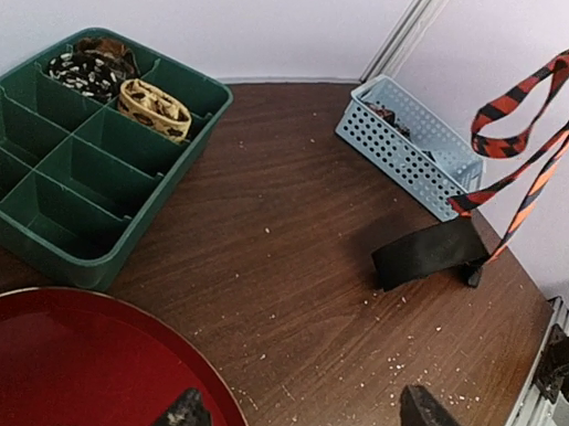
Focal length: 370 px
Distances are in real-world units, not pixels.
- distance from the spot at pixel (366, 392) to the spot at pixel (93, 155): 37.7 centimetres
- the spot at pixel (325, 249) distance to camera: 47.2 centimetres
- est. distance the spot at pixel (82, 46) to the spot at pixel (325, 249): 42.0 centimetres
